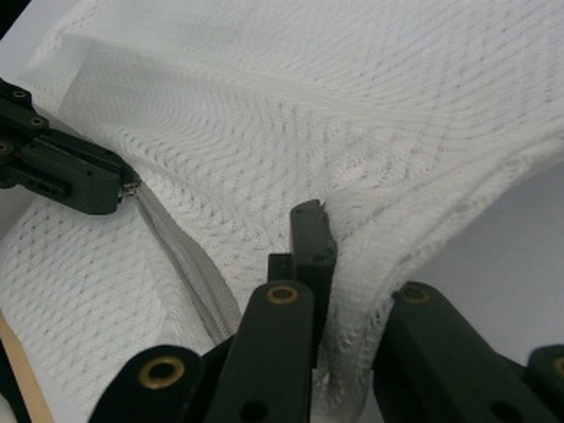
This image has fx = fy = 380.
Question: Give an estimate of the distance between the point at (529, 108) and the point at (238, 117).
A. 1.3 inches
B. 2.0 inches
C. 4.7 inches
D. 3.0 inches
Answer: C

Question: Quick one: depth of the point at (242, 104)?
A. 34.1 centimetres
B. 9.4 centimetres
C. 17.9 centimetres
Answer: C

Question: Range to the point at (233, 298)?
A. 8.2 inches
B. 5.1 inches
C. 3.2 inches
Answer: B

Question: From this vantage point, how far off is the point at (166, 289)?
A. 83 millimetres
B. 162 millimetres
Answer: B

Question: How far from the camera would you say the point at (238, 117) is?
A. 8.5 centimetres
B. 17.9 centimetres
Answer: B

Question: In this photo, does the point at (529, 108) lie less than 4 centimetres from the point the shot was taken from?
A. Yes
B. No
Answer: B

